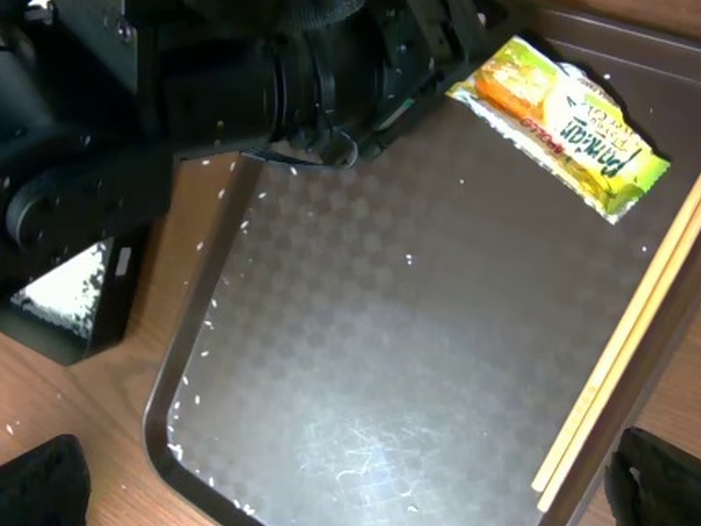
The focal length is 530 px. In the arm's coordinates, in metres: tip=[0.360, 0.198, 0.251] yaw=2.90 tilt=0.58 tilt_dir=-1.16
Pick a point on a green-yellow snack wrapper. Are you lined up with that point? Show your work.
Green-yellow snack wrapper: at (549, 108)
Where the gripper would land: (491, 348)
Offset right in the image ~ 0.035 m
Offset up in the image ~ 0.143 m
Image right, in the arm's axes = (cos(yaw), sin(yaw)) = (cos(2.90), sin(2.90)) = (-0.971, 0.239)
Image up, in the arm's axes = (-sin(yaw), cos(yaw)) = (-0.239, -0.971)
Move = offset right * image right + offset up * image up = 0.035 * (-0.971, 0.239) + 0.143 * (-0.239, -0.971) = (-0.068, -0.130) m
Goal = tip + move = (0.360, 0.198) + (-0.068, -0.130) = (0.292, 0.068) m
Length of the move = sqrt((-0.068)**2 + (-0.130)**2) = 0.147 m
Lined up (within 0.02 m)? 0.147 >= 0.02, so no
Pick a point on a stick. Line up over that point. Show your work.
Stick: at (651, 277)
Where the gripper would land: (491, 348)
Offset right in the image ~ 0.089 m
Offset up in the image ~ 0.044 m
Image right, in the arm's axes = (cos(yaw), sin(yaw)) = (cos(2.90), sin(2.90)) = (-0.971, 0.239)
Image up, in the arm's axes = (-sin(yaw), cos(yaw)) = (-0.239, -0.971)
Move = offset right * image right + offset up * image up = 0.089 * (-0.971, 0.239) + 0.044 * (-0.239, -0.971) = (-0.097, -0.021) m
Goal = tip + move = (0.360, 0.198) + (-0.097, -0.021) = (0.263, 0.177) m
Length of the move = sqrt((-0.097)**2 + (-0.021)**2) = 0.099 m
Lined up before moving (within 0.02 m)? 0.099 >= 0.02, so no
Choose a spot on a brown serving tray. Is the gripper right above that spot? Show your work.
Brown serving tray: at (415, 285)
Where the gripper would land: (491, 348)
Offset right in the image ~ -0.049 m
Offset up in the image ~ 0.038 m
Image right, in the arm's axes = (cos(yaw), sin(yaw)) = (cos(2.90), sin(2.90)) = (-0.971, 0.239)
Image up, in the arm's axes = (-sin(yaw), cos(yaw)) = (-0.239, -0.971)
Move = offset right * image right + offset up * image up = -0.049 * (-0.971, 0.239) + 0.038 * (-0.239, -0.971) = (0.038, -0.049) m
Goal = tip + move = (0.360, 0.198) + (0.038, -0.049) = (0.398, 0.149) m
Length of the move = sqrt(0.038**2 + (-0.049)**2) = 0.062 m
Lined up (within 0.02 m)? 0.062 >= 0.02, so no
